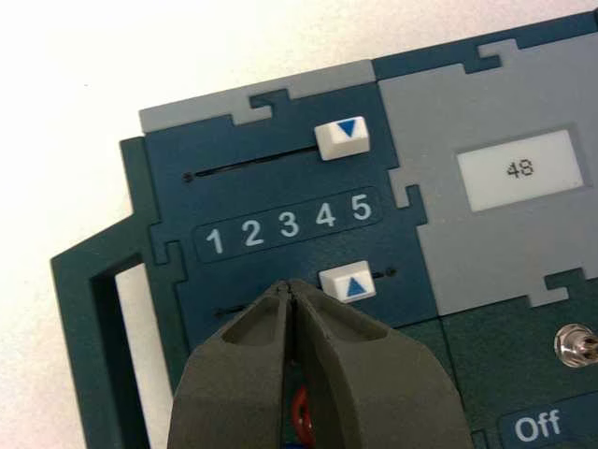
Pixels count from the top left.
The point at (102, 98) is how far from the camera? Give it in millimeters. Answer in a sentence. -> The range from the camera to the point at (102, 98) is 246 mm.
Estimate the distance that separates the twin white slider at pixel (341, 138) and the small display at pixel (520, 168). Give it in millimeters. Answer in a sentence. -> The twin white slider at pixel (341, 138) and the small display at pixel (520, 168) are 79 mm apart.
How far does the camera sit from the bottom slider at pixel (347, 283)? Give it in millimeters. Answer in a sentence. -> The bottom slider at pixel (347, 283) appears at a camera distance of 149 mm.
